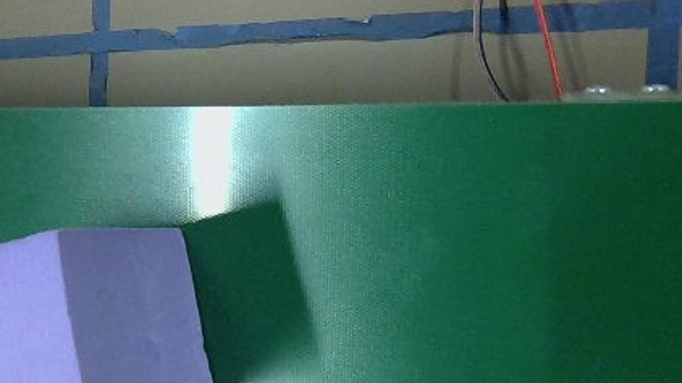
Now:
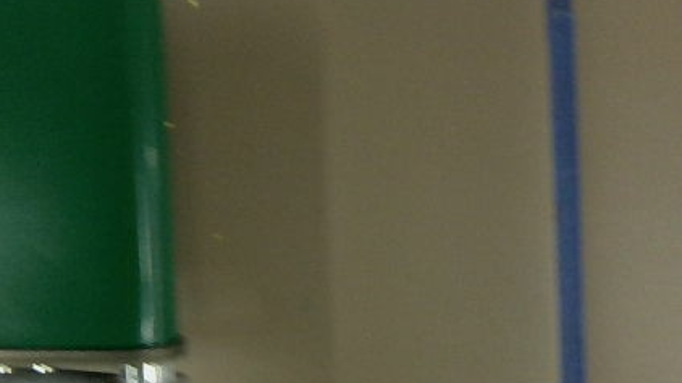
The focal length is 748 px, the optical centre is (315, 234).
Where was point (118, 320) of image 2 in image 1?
out of view
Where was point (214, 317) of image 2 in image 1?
out of view
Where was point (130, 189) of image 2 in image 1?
out of view
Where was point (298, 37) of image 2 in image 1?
out of view
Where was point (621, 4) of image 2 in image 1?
out of view
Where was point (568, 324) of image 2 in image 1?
out of view
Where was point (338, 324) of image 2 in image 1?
out of view
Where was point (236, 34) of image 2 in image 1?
out of view
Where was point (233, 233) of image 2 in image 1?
out of view
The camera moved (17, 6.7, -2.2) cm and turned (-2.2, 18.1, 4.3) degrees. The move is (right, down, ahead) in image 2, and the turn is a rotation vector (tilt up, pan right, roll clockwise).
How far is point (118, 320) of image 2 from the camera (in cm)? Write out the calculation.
Same point in image 1: out of view, so can't triangulate
Depth by eye: about 23.6 cm
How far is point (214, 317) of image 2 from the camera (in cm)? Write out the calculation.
Same point in image 1: out of view, so can't triangulate
Depth by eye: about 30.4 cm
